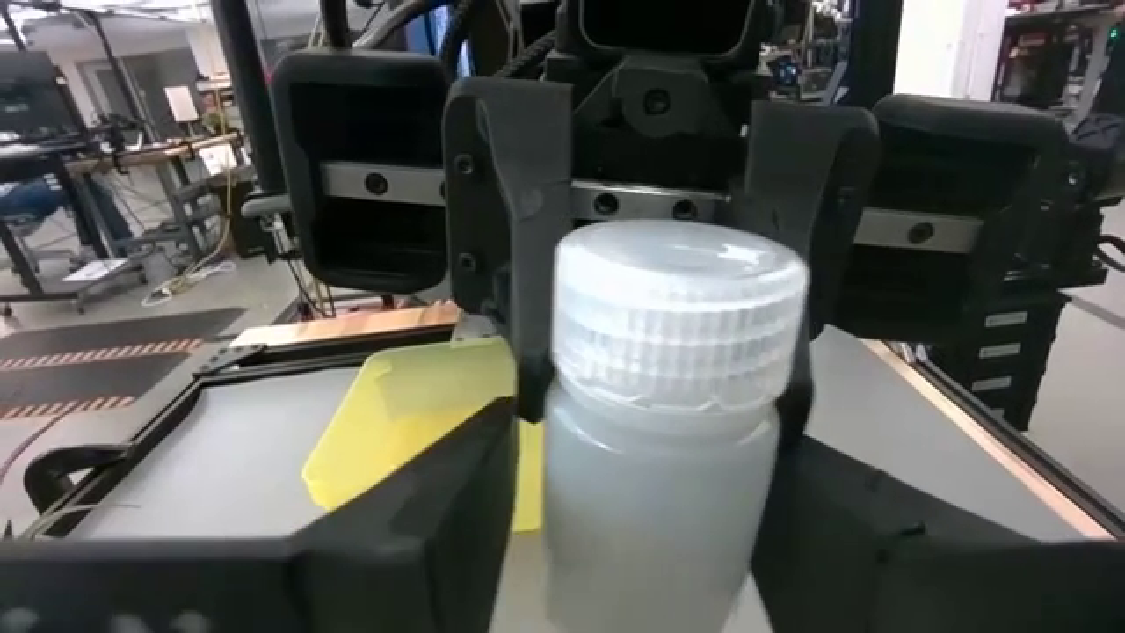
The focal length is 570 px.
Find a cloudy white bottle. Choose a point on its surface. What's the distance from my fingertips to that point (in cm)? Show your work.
Where the fingertips would meet: pixel (620, 421), depth ~ 11.0 cm
Cloudy white bottle: pixel (660, 405), depth ~ 6.7 cm
Forward = object depth - fingertip depth = 6.7 - 11.0 = -4.3 cm
Right of the fingertips ~ 0.1 cm
Down from the fingertips ~ -0.9 cm
Distance = sqrt(forward**2 + right**2 + down**2) = sqrt((-4.3)**2 + 0.1**2 + (-0.9)**2) = 4.4 cm
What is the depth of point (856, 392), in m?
0.495
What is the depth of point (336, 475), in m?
0.381
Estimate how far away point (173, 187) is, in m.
3.788
